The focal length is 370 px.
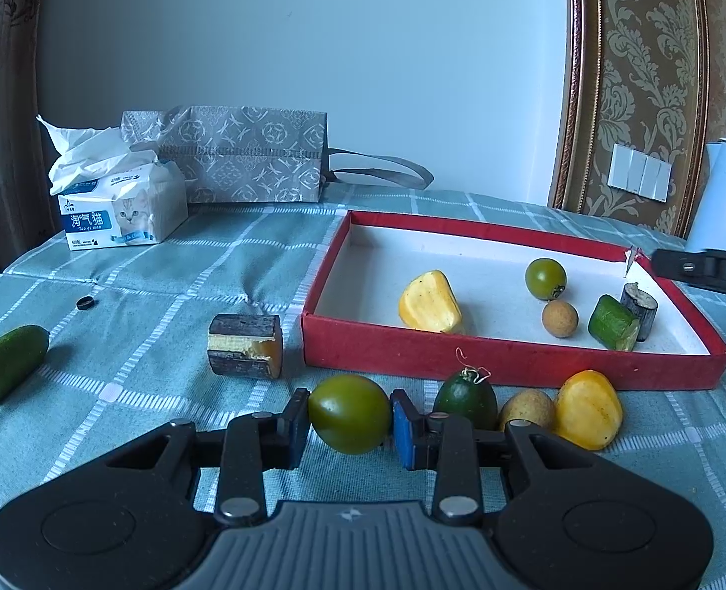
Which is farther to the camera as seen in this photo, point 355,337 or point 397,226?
point 397,226

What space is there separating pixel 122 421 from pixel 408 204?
427 millimetres

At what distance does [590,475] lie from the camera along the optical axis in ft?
0.203

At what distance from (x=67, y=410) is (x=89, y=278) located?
0.549ft

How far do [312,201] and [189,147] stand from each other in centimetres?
18.0

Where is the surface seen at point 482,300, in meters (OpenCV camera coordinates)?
(0.092, 0.004, 0.276)

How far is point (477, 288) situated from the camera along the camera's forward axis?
11.59 inches

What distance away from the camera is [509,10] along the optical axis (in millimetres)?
540

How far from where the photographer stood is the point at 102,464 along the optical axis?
2.42 inches

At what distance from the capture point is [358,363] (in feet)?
0.655

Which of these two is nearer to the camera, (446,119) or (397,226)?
(397,226)

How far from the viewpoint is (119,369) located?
0.188 meters

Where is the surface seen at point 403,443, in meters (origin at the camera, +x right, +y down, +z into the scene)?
(0.012, 0.045, 0.107)

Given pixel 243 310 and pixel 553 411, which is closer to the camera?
pixel 553 411

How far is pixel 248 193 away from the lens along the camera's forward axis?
1.422 feet

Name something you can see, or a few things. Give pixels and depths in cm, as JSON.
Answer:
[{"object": "red tray", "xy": [504, 362], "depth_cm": 18.6}, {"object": "tissue pack", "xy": [123, 211], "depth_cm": 31.7}, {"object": "green tomato", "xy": [350, 414], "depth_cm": 12.9}, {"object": "teal checked tablecloth", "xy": [156, 274], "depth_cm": 28.6}]

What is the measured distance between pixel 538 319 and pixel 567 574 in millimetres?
244

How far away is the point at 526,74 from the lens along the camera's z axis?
1.994 ft
